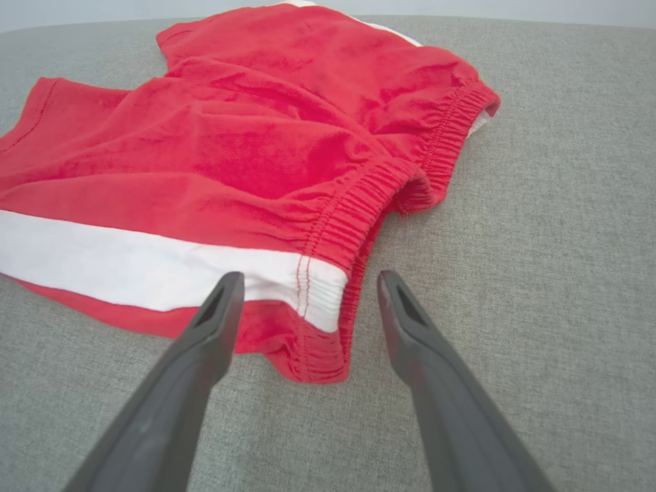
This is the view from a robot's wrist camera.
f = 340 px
The camera sees the gathered waistband seen at (362, 219) at a depth of five inches.
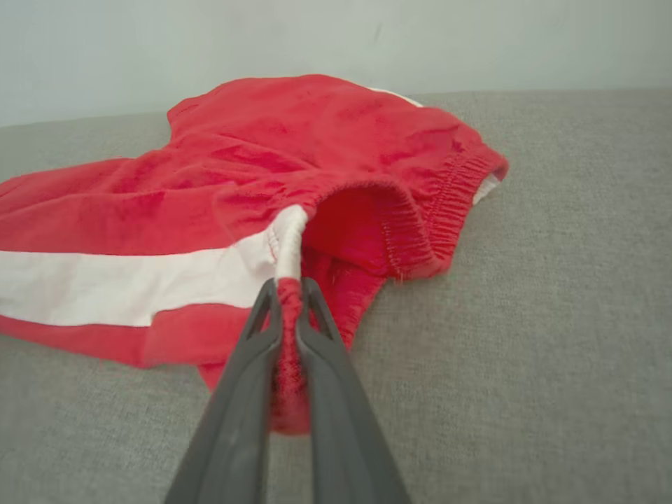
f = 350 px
The camera sees the surface at (346, 100) at a depth of eight inches.
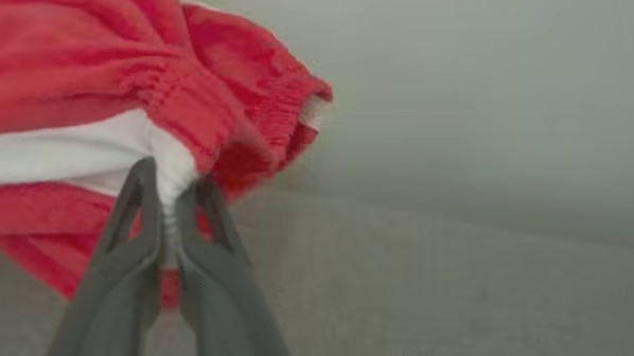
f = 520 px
The camera sees the surface at (520, 75) at a depth of fourteen inches.
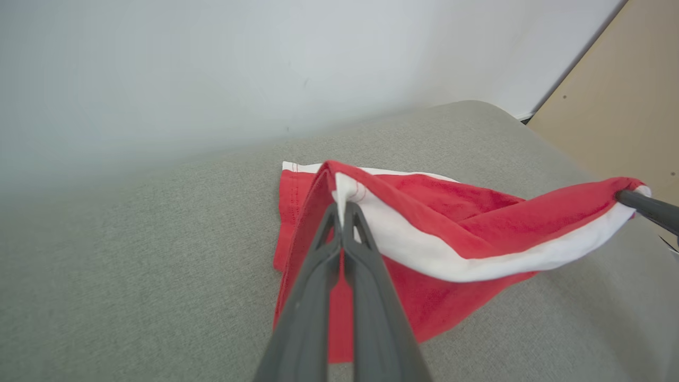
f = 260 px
The camera sees the surface at (584, 231) at a depth of eight inches.
